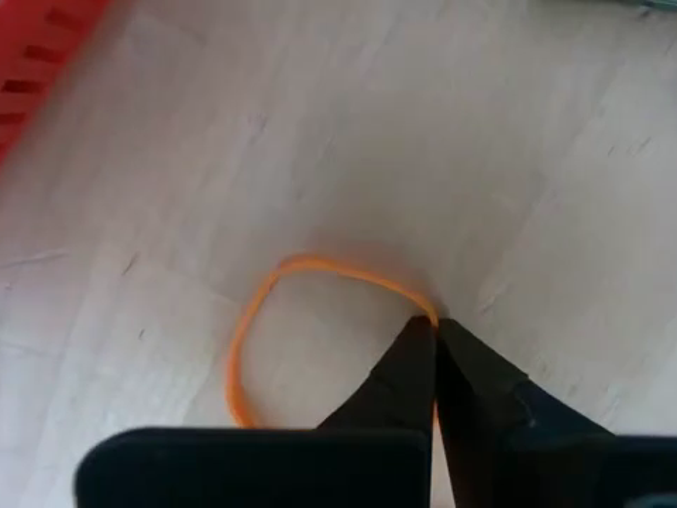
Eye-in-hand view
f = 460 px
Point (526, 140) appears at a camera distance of 8 cm.
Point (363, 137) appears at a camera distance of 8 cm.
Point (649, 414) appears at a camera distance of 9 cm.
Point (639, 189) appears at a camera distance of 8 cm.
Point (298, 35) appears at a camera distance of 8 cm.
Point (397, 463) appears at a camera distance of 3 cm.
